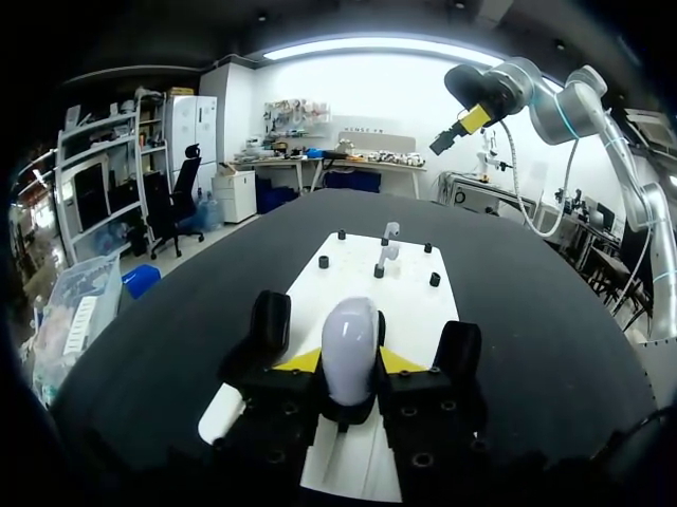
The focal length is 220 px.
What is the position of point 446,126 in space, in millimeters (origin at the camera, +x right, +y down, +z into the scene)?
(1228, -1851, 2345)

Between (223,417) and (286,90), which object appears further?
(286,90)

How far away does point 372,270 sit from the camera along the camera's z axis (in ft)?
0.796

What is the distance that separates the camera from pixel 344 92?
2.451 metres

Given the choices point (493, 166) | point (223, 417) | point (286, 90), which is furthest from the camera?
point (286, 90)

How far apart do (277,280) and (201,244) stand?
2.376 m

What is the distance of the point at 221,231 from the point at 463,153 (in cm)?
321.5

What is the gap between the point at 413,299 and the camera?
0.669ft

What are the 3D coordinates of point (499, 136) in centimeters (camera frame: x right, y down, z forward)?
(196.1, -174.1, 215.1)

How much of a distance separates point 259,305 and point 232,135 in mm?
3735

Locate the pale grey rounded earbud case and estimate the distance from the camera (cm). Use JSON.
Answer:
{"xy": [351, 333], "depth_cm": 9.2}

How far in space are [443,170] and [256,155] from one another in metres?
2.645

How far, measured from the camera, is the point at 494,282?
0.830 ft

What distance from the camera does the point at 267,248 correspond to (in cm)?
29.5

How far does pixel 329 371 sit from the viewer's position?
9.1 centimetres

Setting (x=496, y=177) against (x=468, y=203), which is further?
(x=468, y=203)

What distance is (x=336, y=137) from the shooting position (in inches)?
109.83

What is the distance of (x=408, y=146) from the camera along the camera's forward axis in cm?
259.4
